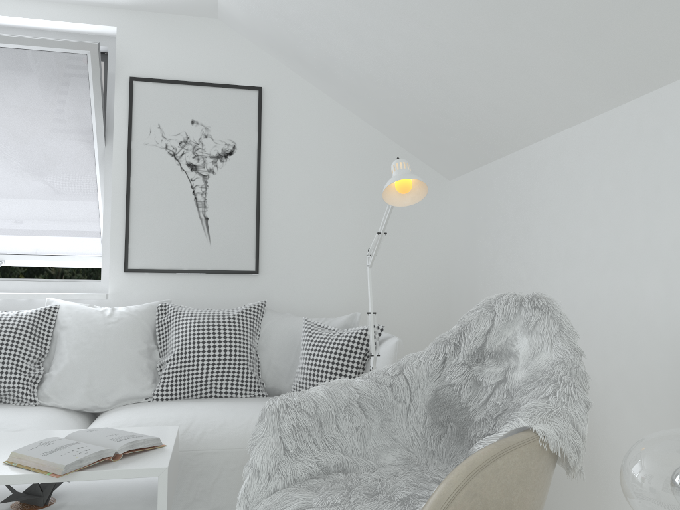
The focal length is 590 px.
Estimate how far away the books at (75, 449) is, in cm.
161.1
